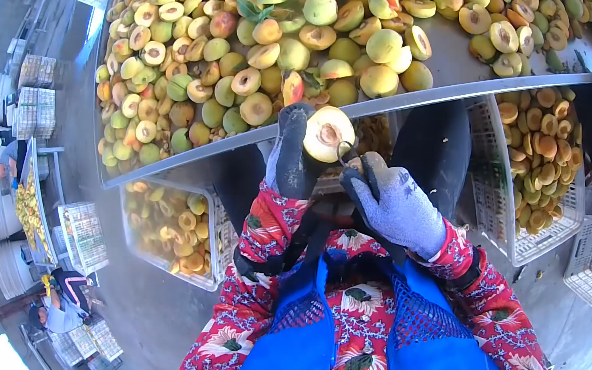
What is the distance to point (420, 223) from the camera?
238 mm

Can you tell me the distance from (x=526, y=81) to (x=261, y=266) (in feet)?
1.781

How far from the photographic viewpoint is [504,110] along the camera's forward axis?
1.414 ft

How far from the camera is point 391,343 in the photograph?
20.2cm

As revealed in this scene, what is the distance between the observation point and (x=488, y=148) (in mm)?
506

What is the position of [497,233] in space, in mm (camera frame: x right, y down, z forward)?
(602, 159, 539)

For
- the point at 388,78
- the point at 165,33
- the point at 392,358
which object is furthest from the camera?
the point at 165,33

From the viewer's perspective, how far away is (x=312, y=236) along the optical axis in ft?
1.586

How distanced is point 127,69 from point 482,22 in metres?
0.747

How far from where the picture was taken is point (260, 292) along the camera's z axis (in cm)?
33.1

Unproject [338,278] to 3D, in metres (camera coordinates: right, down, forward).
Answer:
(0.070, 0.157, 0.385)

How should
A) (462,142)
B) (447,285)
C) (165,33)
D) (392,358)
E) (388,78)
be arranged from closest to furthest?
(392,358) < (447,285) < (388,78) < (462,142) < (165,33)

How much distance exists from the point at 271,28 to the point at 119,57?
1.350 feet

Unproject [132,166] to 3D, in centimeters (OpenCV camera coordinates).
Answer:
(-45.3, -4.5, 56.2)

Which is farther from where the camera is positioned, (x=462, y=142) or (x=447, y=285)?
(x=462, y=142)

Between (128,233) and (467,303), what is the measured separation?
117.6 centimetres

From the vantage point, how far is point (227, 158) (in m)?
0.512

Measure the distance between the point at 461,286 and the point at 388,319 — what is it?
0.375 ft

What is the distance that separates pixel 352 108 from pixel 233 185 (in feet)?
0.970

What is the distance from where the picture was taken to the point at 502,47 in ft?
0.859

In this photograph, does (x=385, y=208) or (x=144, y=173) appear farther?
(x=144, y=173)

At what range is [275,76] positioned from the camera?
16.10 inches
